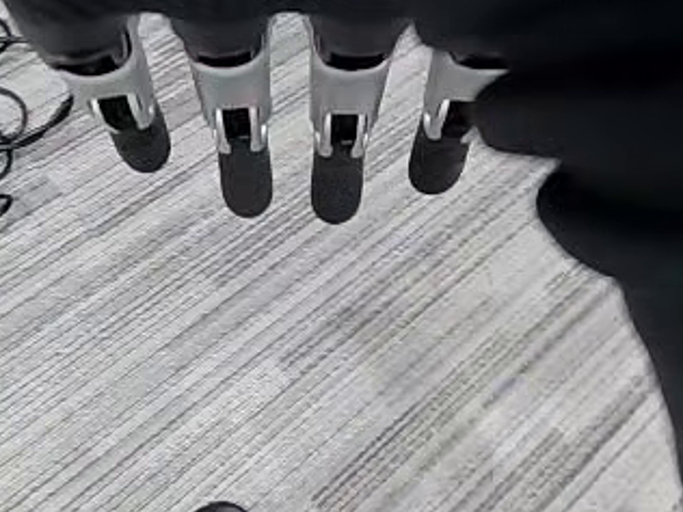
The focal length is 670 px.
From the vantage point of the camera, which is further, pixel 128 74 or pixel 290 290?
pixel 290 290

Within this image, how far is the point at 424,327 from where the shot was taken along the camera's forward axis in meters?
0.678

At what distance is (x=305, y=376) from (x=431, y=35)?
23.17 inches

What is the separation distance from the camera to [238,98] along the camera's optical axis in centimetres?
16.7

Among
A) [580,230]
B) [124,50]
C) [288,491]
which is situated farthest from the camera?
[288,491]

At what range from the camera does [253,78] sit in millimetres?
162

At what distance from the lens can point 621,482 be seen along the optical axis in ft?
2.175

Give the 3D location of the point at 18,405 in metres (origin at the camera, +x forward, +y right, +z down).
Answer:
(0.577, -0.286, 0.132)

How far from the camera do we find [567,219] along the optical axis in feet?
0.210

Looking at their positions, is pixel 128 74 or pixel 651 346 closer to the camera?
pixel 651 346

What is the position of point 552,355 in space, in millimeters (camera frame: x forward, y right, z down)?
(697, 213, 102)

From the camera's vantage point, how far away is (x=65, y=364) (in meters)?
0.597

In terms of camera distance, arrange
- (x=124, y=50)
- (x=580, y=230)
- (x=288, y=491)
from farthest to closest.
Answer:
(x=288, y=491) > (x=124, y=50) > (x=580, y=230)

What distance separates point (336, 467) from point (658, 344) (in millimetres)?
576

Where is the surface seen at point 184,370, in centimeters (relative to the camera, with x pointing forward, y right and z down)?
(61.6, -14.6, 10.7)

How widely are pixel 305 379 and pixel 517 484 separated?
0.730ft

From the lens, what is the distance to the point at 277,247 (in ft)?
2.219

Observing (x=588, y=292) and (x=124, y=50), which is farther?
(x=588, y=292)

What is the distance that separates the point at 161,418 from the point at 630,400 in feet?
1.525

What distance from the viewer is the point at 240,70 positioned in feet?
0.504

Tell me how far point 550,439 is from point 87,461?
0.433 meters

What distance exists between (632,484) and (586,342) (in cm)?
14.3

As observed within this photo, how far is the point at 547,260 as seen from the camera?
2.418 ft
